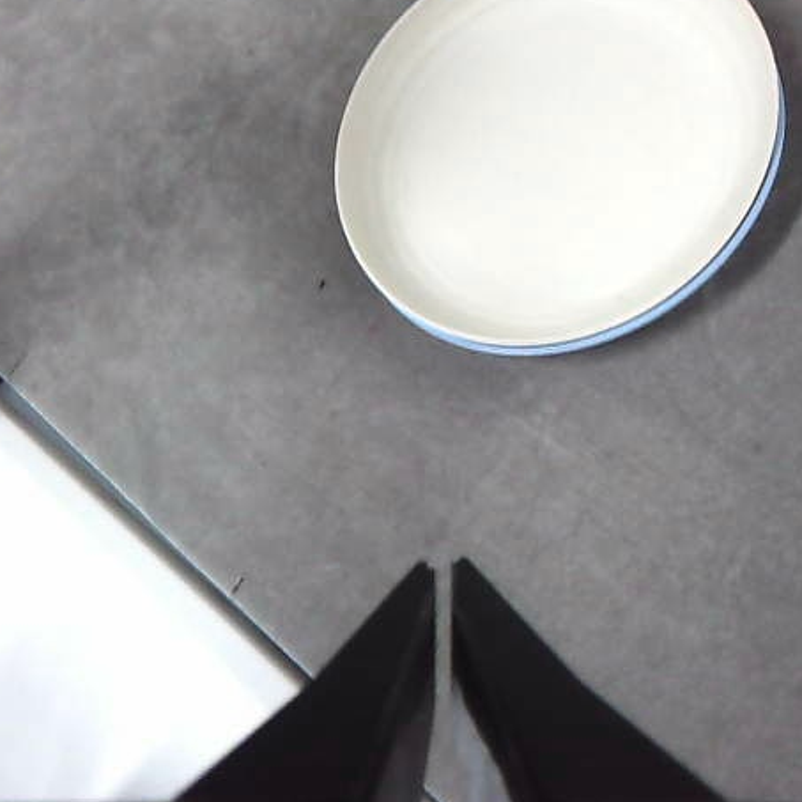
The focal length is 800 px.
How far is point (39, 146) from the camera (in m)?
0.554
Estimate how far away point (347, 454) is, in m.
0.385
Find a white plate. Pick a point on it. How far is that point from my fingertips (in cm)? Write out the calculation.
Where the fingertips would meet: at (445, 587), depth ≈ 12.3 cm
White plate: at (558, 153), depth ≈ 38.7 cm
Forward = object depth − fingertip depth = 38.7 − 12.3 = 26.4 cm
Right of the fingertips ≈ 5.7 cm
Down from the fingertips ≈ -14.7 cm
Total distance = √(forward² + right² + down²) = √(26.4² + 5.7² + (-14.7)²) = 30.7 cm
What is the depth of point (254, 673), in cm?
36.4
